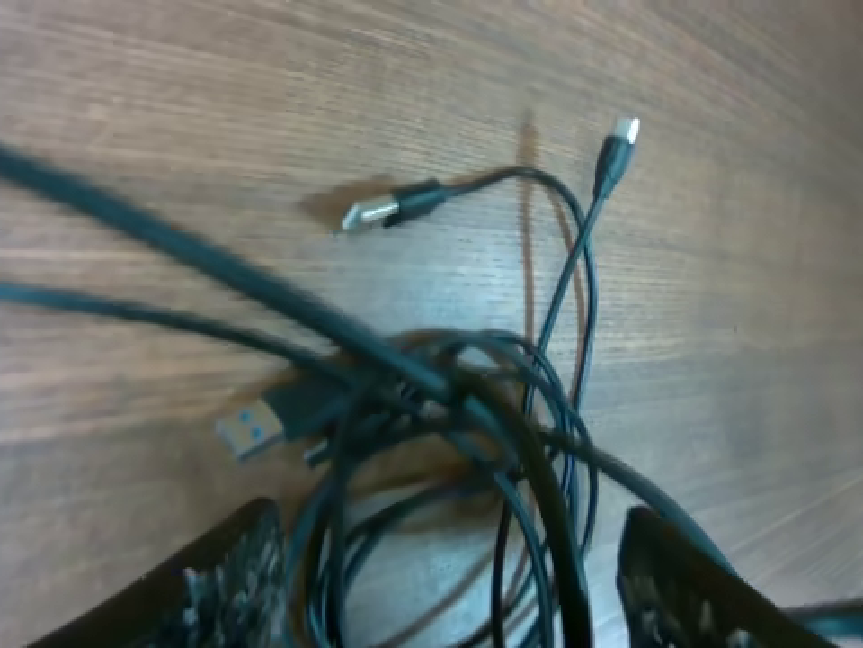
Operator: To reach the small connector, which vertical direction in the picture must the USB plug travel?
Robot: up
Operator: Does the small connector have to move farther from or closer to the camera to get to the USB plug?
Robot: closer
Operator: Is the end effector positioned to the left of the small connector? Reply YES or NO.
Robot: YES
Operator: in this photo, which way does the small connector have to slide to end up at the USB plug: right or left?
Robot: left
